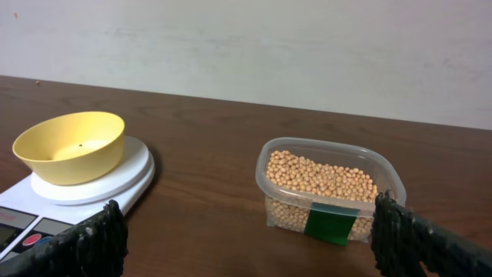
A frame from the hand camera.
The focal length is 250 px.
Fingertips to the bowl at (71,147), what's the distance? [meters] Format: JSON Answer: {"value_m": 0.336}
In a straight line, how far is the scale at (43,207) from the fingertips? [meters] Format: JSON Answer: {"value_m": 0.295}
